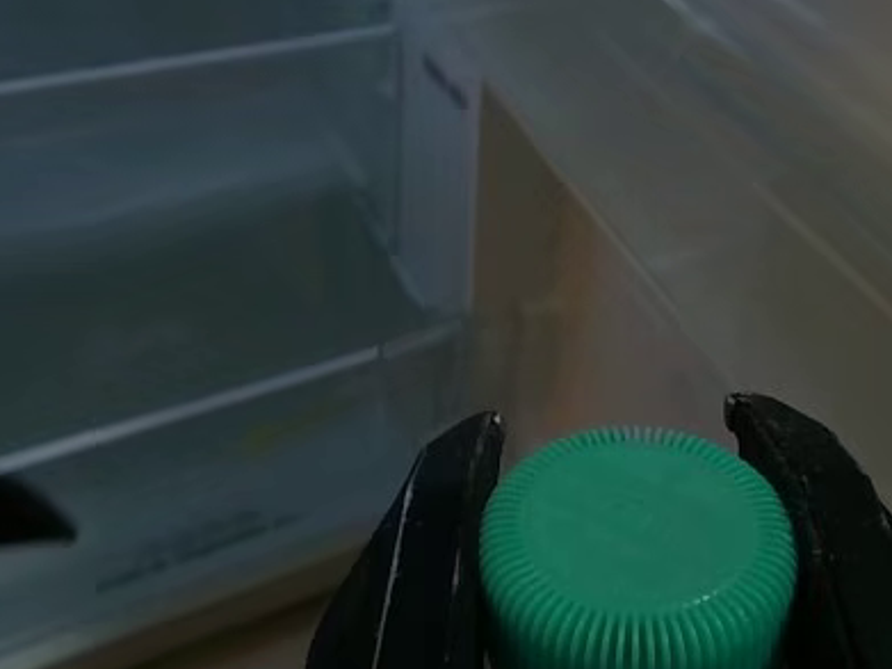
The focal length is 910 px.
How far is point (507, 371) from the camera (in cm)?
50.2
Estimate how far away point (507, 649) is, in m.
0.074
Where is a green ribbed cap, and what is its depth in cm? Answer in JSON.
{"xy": [637, 555], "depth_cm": 7.4}
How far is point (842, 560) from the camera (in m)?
0.074
